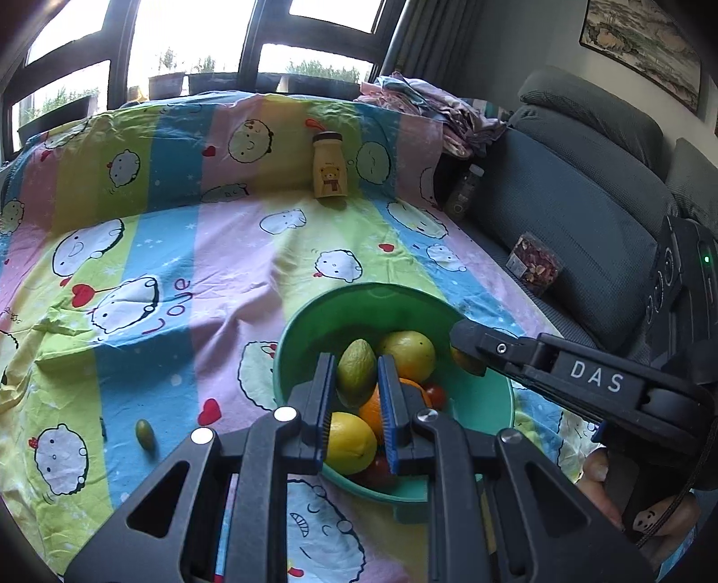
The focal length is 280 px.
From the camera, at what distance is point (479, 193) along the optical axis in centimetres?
66.7

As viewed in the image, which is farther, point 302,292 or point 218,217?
point 218,217

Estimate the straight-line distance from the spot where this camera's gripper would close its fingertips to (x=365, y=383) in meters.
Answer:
0.017

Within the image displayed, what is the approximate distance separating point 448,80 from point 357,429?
1492 mm

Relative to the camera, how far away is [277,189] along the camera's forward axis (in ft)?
1.686

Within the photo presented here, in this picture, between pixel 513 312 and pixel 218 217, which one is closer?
pixel 218 217

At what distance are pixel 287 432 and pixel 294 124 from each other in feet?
1.913

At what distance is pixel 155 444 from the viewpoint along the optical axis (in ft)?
0.543

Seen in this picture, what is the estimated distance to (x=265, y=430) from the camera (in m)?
0.068

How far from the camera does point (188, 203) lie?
16.92 inches

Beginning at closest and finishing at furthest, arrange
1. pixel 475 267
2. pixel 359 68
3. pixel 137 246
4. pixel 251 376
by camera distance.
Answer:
1. pixel 251 376
2. pixel 137 246
3. pixel 475 267
4. pixel 359 68

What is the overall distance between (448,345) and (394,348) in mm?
68

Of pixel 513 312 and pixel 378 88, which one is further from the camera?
pixel 378 88

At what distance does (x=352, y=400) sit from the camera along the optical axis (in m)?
0.111

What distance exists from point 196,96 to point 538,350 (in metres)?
0.741

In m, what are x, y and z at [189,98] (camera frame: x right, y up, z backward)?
(-0.384, 0.438, -0.412)

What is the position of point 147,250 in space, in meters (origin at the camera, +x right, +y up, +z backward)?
(-0.321, 0.064, -0.322)

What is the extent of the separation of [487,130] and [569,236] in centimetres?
37.6

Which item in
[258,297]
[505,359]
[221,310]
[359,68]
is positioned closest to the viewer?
[505,359]

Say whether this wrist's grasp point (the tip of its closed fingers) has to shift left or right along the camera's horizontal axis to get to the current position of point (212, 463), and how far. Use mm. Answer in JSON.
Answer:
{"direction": "left", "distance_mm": 39}

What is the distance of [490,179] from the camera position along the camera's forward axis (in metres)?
0.647

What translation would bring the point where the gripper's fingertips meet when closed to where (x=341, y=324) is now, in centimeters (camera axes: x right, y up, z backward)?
(-1.8, 0.3, -15.1)

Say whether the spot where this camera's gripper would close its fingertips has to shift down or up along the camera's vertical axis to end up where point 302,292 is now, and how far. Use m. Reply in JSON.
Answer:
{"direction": "up", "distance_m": 0.036}

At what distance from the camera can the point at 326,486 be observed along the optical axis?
174mm

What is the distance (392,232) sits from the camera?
1.674 ft

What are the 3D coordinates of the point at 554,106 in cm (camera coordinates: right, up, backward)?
(64.8, 62.5, -57.8)
